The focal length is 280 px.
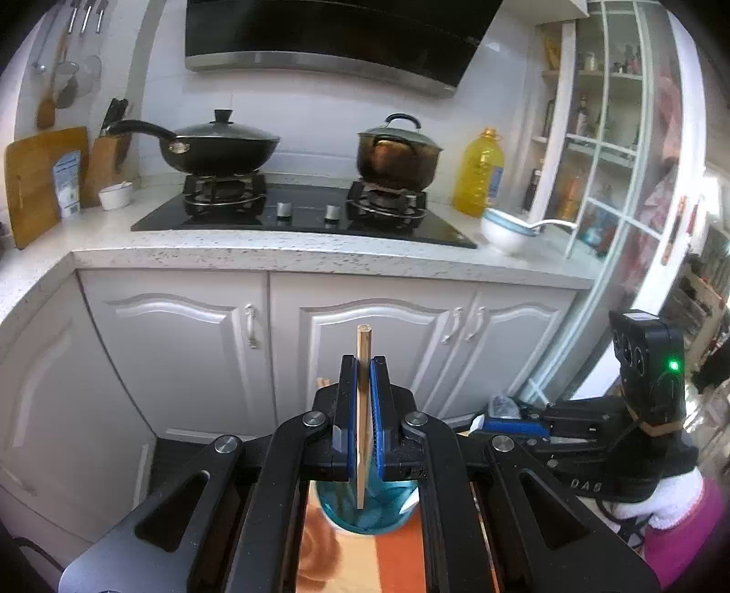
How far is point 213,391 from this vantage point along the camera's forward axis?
60.4 centimetres

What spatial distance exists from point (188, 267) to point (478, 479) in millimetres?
483

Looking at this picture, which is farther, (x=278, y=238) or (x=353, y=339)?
(x=353, y=339)

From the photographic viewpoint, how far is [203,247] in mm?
395

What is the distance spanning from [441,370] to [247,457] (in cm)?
72.8

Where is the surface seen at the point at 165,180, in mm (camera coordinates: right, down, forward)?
(-705, -424, 768)

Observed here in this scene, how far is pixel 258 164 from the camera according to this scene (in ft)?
1.977

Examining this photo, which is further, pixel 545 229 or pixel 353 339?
pixel 545 229

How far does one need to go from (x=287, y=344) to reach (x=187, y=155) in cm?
46.0

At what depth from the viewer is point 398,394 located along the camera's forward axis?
0.329ft

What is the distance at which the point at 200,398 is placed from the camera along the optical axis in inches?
24.10

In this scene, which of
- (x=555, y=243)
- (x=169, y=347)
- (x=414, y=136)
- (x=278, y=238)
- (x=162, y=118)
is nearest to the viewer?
(x=278, y=238)

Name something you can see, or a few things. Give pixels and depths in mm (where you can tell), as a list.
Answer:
- pot [396, 153]: 590 mm
- wooden chopstick [363, 342]
- blue cup [365, 513]: 256 mm
- bowl [503, 228]: 565 mm
- wok [219, 146]: 465 mm

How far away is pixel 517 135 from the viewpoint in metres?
0.923

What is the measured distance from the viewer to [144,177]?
73.3 cm

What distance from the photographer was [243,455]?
0.068m

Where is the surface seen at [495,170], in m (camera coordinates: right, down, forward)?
(0.469, -0.445, 0.829)

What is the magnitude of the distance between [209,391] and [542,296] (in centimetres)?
91.6
